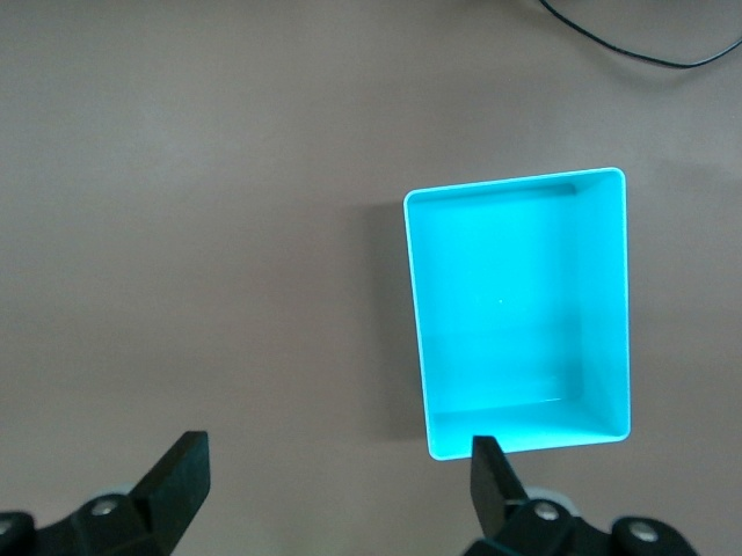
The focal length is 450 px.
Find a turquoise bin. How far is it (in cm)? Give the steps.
Pixel: (518, 260)
Endpoints: (417, 324), (628, 303)
Apparent span = sqrt((628 - 417)**2 + (324 - 303)**2) = 212 px
Real span ~ 25.6 cm
Depth = focal length * real span / apparent span = 450 * 25.6 / 212 = 54.3 cm
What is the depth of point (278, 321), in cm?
61.3
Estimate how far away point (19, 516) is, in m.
0.124
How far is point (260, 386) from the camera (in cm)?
62.8
